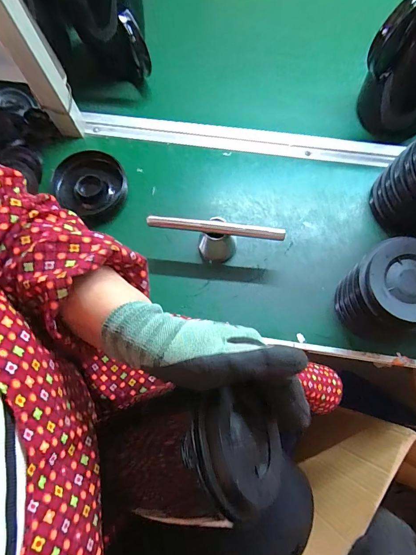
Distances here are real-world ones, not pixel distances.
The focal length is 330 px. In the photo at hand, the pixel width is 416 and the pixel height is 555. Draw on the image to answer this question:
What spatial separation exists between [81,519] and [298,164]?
1.922 ft

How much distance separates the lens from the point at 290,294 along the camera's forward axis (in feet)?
1.67

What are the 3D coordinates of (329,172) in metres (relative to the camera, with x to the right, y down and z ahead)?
(0.212, -0.173, 0.585)

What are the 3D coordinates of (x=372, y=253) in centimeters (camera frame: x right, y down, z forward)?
(21.4, -2.7, 42.0)

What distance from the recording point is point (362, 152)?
1.931 feet

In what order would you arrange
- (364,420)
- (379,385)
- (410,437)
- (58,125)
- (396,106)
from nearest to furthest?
(410,437) < (364,420) < (396,106) < (58,125) < (379,385)

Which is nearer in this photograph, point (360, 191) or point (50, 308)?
point (50, 308)

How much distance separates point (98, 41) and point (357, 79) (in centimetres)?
49.2

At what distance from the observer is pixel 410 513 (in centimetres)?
62.7

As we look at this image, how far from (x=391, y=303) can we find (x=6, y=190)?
41.9 centimetres

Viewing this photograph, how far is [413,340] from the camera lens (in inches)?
19.07

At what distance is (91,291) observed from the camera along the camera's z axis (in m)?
0.26

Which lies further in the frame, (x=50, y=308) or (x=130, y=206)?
(x=130, y=206)

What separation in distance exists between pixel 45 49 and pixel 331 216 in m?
0.49

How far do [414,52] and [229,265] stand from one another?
15.98 inches

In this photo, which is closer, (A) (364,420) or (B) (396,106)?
(A) (364,420)

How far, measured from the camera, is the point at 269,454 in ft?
0.88

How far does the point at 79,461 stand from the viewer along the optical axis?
243 millimetres

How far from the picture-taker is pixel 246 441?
24.9 cm

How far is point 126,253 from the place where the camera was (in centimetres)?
28.6

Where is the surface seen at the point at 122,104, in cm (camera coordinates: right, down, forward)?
(-15.5, -31.0, 68.1)

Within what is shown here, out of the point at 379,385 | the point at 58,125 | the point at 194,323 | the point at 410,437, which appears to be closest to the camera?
the point at 194,323

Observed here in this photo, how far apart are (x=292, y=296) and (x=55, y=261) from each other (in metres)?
0.35
